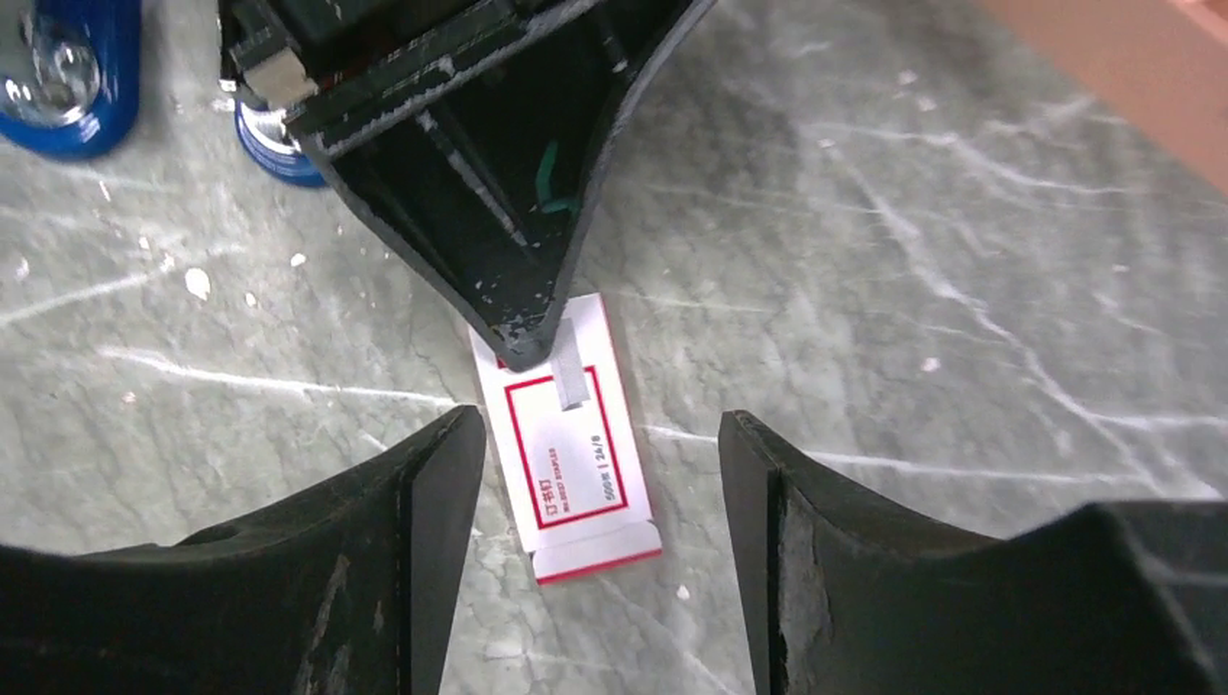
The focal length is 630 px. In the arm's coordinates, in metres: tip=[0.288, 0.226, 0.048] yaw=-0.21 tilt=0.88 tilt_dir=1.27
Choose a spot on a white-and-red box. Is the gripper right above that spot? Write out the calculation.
White-and-red box: pixel (569, 456)
Going straight down, the gripper lands at: (593, 409)
Gap right in the image ≈ -0.006 m
Gap up in the image ≈ -0.014 m
Image right, in the arm's axes = (cos(yaw), sin(yaw)) = (cos(-0.21), sin(-0.21)) = (0.978, -0.208)
Image up, in the arm's axes = (-sin(yaw), cos(yaw)) = (0.208, 0.978)
Move = gap right * image right + gap up * image up = -0.006 * (0.978, -0.208) + (-0.014) * (0.208, 0.978) = (-0.009, -0.012) m
Target = tip + move = (0.288, 0.226) + (-0.009, -0.012) = (0.279, 0.214) m
Distance to move = sqrt((-0.009)^2 + (-0.012)^2) = 0.015 m
Lined up (within 0.02 m)? 0.015 < 0.02, so yes
